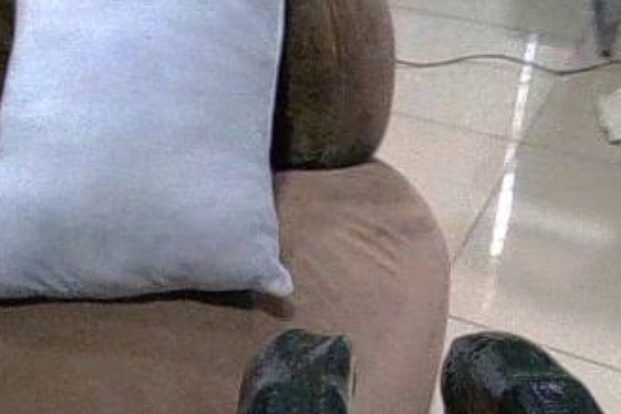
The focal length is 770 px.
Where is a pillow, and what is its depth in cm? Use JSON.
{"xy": [124, 184], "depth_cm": 59.1}
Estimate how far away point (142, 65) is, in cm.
61.0
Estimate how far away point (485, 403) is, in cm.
8.0
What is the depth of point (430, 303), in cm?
69.9
